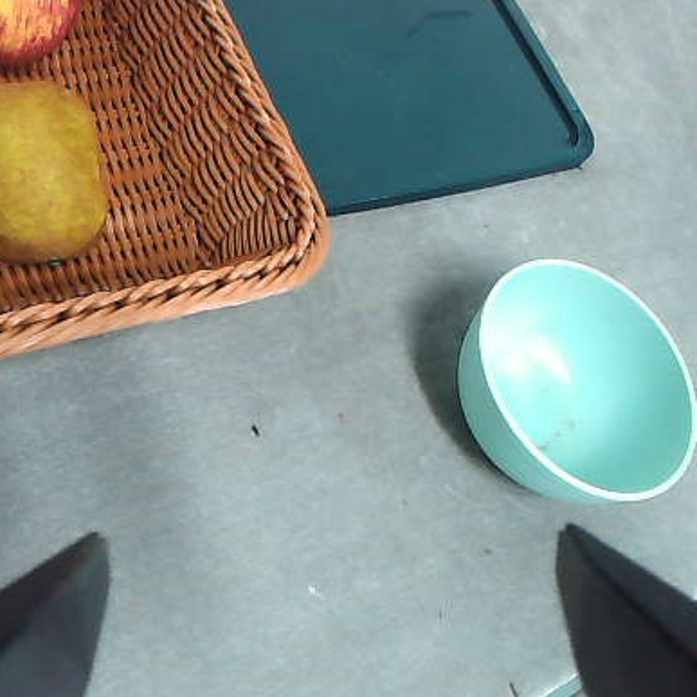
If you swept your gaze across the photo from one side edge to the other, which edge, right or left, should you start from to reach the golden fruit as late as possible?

Right.

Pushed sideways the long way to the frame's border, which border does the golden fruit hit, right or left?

Right.

